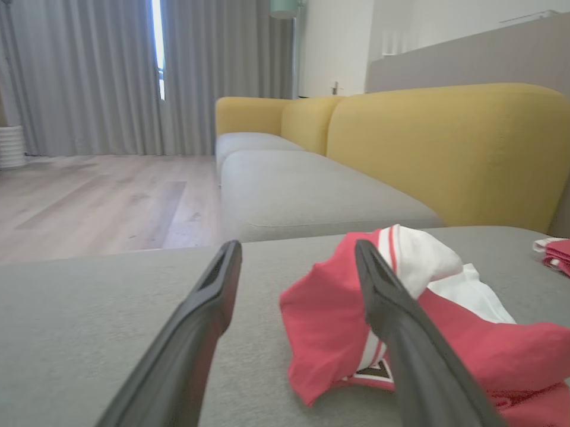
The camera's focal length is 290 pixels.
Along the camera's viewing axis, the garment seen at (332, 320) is 0.20 m out.
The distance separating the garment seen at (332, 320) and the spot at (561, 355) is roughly 0.15 m.
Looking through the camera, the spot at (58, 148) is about 3.28 m away.
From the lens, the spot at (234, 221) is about 0.73 m away.
